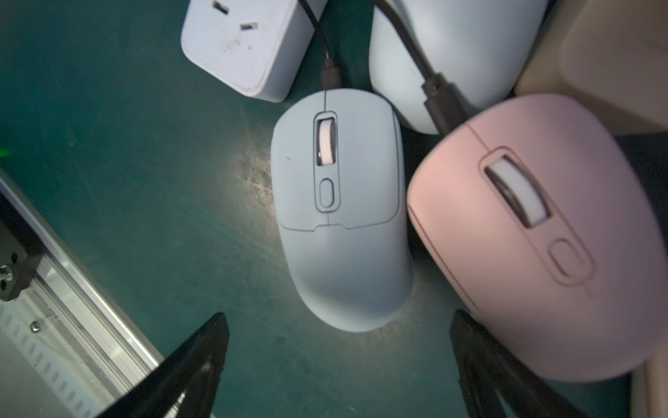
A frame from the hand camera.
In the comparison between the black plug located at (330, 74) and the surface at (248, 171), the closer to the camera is the black plug located at (330, 74).
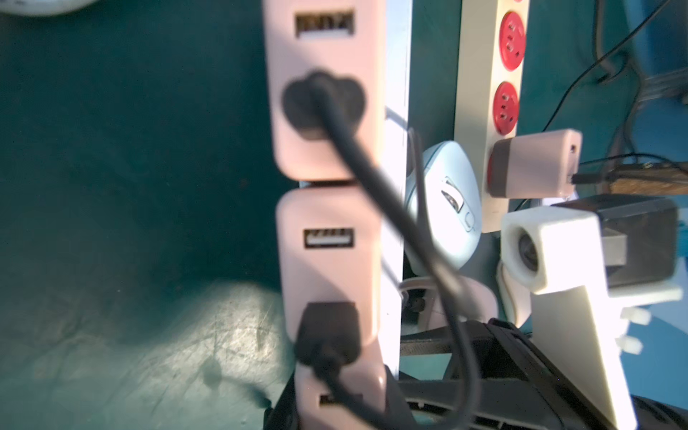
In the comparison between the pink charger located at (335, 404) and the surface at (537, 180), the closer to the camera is the pink charger located at (335, 404).
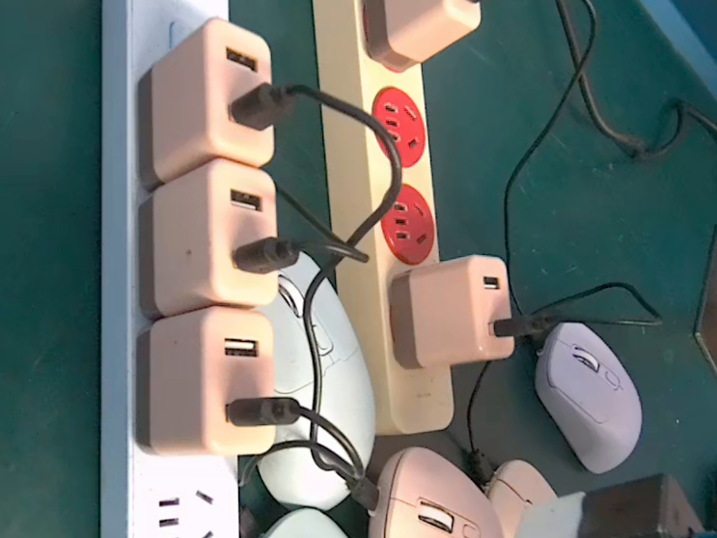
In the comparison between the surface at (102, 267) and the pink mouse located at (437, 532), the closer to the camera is the surface at (102, 267).
